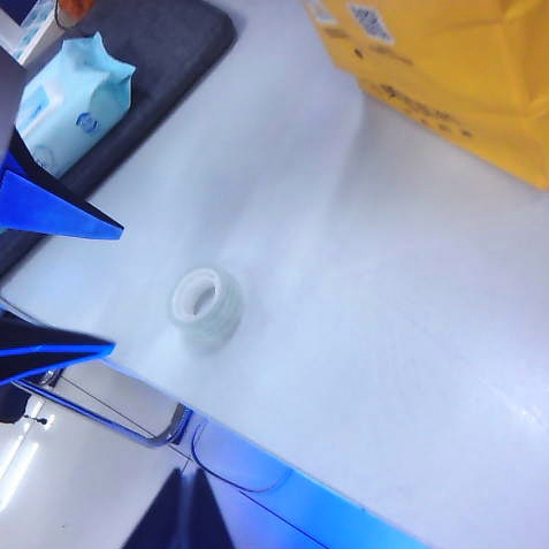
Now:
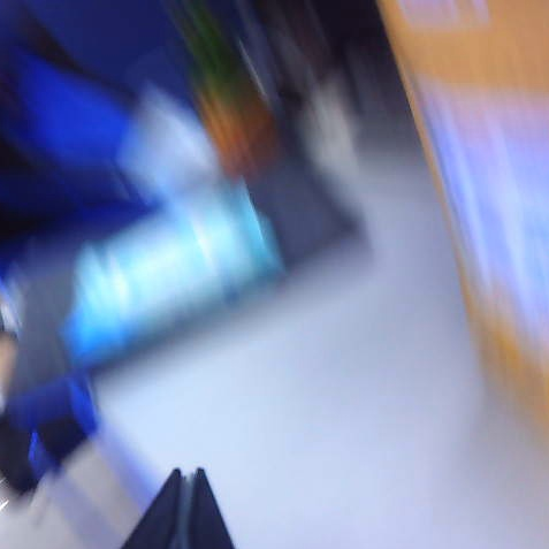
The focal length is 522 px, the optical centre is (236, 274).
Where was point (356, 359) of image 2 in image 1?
[246, 161]
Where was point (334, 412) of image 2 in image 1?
[235, 221]
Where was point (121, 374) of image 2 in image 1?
[24, 268]
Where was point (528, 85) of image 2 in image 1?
out of view
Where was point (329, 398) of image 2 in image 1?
[228, 210]
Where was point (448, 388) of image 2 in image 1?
[340, 152]
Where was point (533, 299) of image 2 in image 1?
out of view
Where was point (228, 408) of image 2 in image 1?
[133, 258]
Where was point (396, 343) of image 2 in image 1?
[283, 128]
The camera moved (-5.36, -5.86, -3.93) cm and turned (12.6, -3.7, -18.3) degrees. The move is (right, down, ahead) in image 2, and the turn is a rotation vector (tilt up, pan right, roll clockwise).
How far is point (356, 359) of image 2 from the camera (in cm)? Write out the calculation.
Same point in image 1: (246, 161)
Lens distortion: small
Corrected for the turn = (246, 161) rotated by (-12.6, 3.7, 18.3) degrees = (295, 289)
Shift in y = 289 - 359 = -70 px
Pixels from centre = 289 - 274 = 15 px
Depth = (focal length * move down - pixels from centre * move ahead) / shift = (522 * (-5.86) - 15 * (-3.93)) / (-70) = (-3058.92 - (-58.95)) / (-70) = -2999.97 / (-70) = 42.9 cm
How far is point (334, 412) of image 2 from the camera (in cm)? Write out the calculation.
Same point in image 1: (235, 221)
Lens distortion: small
Corrected for the turn = (235, 221) rotated by (-12.6, 3.7, 18.3) degrees = (267, 342)
Shift in y = 342 - 412 = -70 px
Pixels from centre = 342 - 274 = 68 px
Depth = (focal length * move down - pixels from centre * move ahead) / shift = (522 * (-5.86) - 68 * (-3.93)) / (-70) = (-3058.92 - (-267.24)) / (-70) = -2791.68 / (-70) = 39.9 cm
